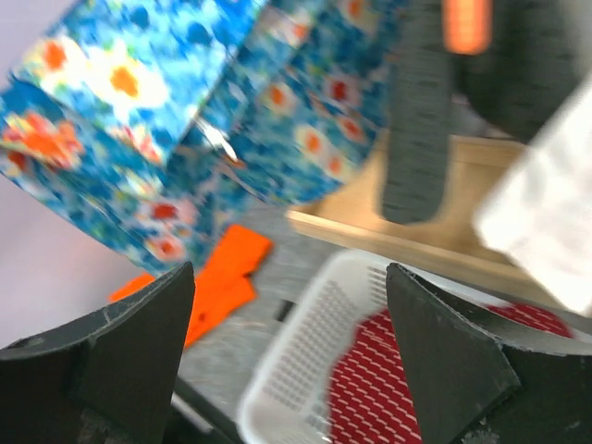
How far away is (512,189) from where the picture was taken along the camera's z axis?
28.7 cm

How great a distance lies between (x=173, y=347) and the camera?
122mm

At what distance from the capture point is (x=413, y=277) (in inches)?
4.81

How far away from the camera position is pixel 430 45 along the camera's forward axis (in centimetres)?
22.2

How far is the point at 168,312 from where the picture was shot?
11.8 cm

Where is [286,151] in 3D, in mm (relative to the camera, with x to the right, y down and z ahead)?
(-7, -62, 313)

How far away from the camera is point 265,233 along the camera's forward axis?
692mm

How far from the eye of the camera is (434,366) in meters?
0.099

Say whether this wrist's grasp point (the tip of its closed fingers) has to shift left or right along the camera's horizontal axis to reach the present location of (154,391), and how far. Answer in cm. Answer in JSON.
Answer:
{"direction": "left", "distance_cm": 3.9}

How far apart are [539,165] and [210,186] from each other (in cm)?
25.7

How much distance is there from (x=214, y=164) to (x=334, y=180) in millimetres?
118

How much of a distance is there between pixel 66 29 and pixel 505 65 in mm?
279

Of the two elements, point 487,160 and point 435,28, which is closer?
point 435,28

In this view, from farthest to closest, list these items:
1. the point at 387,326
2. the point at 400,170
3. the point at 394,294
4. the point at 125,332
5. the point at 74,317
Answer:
the point at 74,317
the point at 387,326
the point at 400,170
the point at 394,294
the point at 125,332

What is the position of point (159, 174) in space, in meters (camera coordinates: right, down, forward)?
(-0.085, -0.031, 0.228)

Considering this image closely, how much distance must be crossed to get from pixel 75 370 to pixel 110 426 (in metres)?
0.022

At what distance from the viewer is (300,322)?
45.2cm

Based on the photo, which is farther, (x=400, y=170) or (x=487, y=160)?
(x=487, y=160)

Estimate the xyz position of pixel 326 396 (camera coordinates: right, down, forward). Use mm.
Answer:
(44, 232, 482)

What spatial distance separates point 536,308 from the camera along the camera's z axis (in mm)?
354

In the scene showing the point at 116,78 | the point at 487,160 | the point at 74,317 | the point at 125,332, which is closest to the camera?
the point at 125,332

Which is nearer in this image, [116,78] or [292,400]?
[116,78]

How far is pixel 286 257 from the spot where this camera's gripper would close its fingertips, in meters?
0.496

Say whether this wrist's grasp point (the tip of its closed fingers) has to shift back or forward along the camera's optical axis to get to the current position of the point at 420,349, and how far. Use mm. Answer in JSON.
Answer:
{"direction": "back", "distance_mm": 40}

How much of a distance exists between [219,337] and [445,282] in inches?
14.40

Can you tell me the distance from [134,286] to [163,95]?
0.557 metres

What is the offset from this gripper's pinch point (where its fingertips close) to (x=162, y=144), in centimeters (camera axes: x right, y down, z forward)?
(-7.1, -6.4, 5.0)
